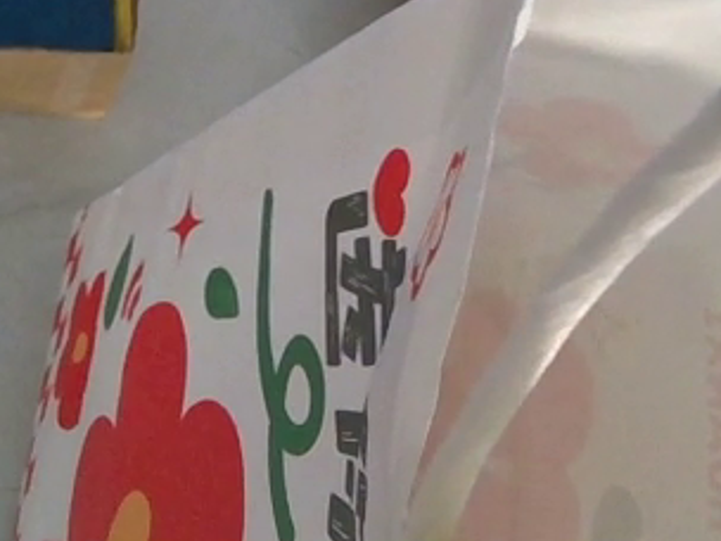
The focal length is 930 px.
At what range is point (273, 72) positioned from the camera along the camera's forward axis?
1.477 feet

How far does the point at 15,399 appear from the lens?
35.6cm

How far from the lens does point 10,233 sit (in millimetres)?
373

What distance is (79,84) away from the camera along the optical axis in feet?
1.214

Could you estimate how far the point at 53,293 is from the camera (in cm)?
37.3

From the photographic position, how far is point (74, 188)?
39.0cm

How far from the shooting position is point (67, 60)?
352 mm

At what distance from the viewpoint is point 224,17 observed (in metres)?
0.446
